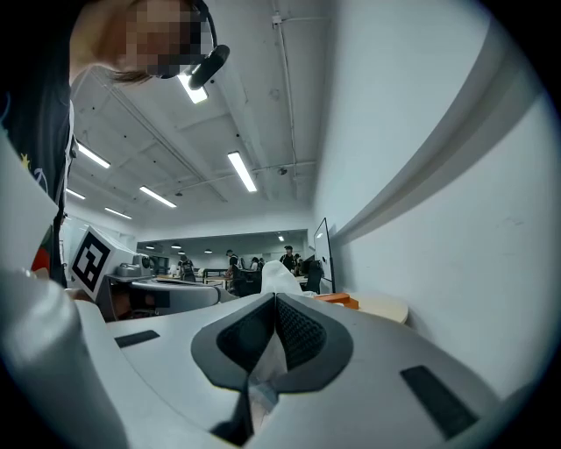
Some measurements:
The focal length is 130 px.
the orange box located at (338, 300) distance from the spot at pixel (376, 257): 60 centimetres.
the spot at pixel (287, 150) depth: 246 centimetres.
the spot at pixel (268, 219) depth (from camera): 395 centimetres.
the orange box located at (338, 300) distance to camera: 81 centimetres.
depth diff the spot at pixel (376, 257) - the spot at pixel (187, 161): -143 centimetres.
